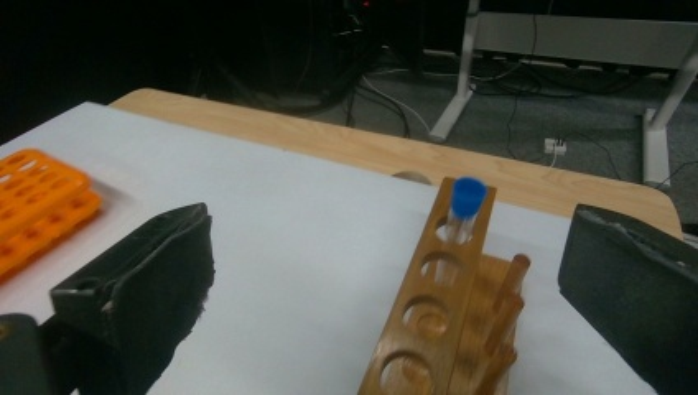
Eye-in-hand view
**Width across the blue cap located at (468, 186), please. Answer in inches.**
approximately 0.6 in

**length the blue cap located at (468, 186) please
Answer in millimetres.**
approximately 20 mm

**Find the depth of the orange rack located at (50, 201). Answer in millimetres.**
approximately 328 mm

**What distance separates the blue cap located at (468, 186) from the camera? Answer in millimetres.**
approximately 179 mm

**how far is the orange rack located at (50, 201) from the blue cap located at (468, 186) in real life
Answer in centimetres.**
approximately 36.7 cm

